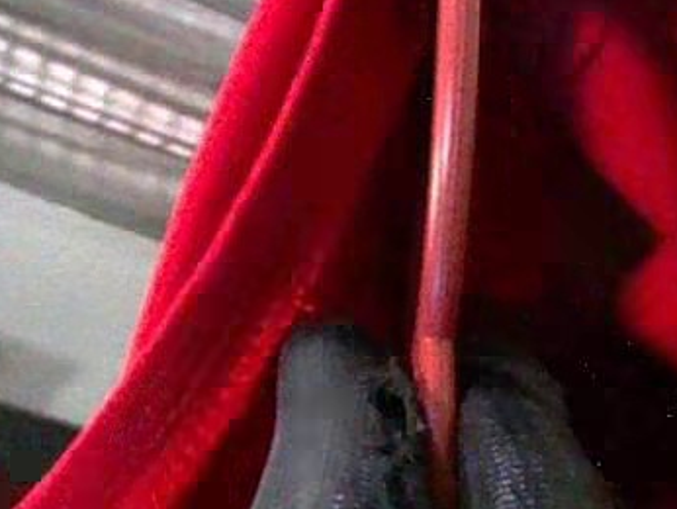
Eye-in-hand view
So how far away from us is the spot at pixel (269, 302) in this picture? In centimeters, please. About 9.5 cm from the camera.
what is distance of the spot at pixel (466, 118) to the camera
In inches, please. The spot at pixel (466, 118) sits about 3.2 in away.
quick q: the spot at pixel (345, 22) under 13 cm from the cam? Yes.
